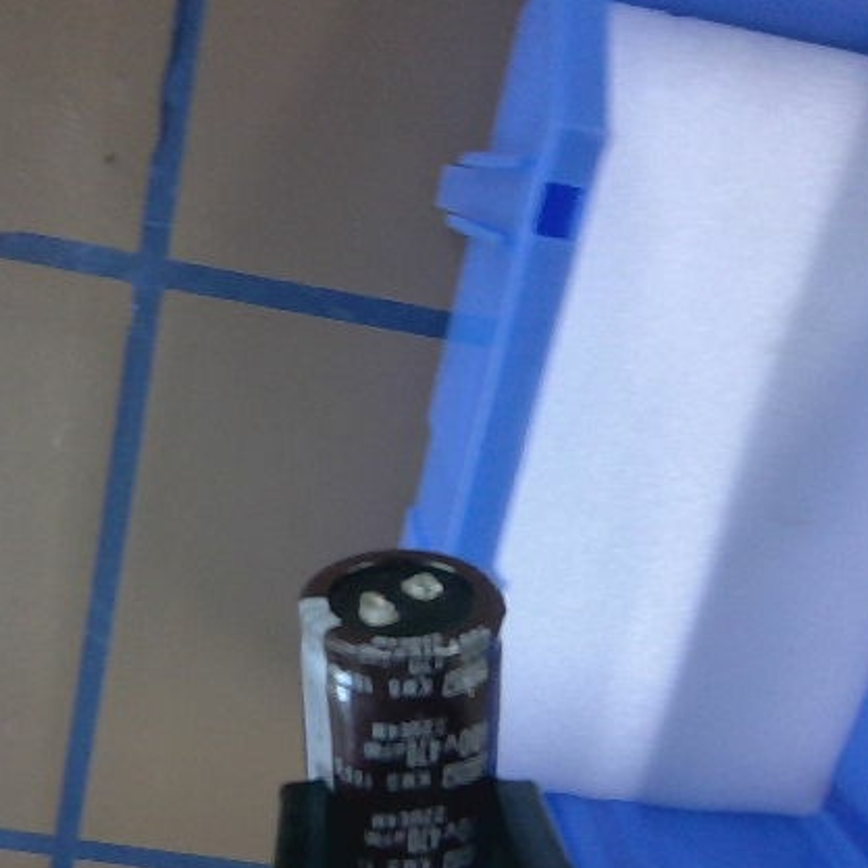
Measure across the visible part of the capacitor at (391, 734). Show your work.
True span: about 2.8 cm
Edge pixels: (307, 734), (494, 734)
Span in the image = 494 - 307 = 187 px
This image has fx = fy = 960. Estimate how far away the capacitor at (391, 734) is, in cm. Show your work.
Depth = focal length * true span / span in the image = 960 * 2.8 / 187 = 14.4 cm
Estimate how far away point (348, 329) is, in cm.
33.9
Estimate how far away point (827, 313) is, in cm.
33.8
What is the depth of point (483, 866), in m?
0.15
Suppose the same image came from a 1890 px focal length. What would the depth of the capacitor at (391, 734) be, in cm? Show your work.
Depth = focal length * true span / span in the image = 1890 * 2.8 / 187 = 28.3 cm
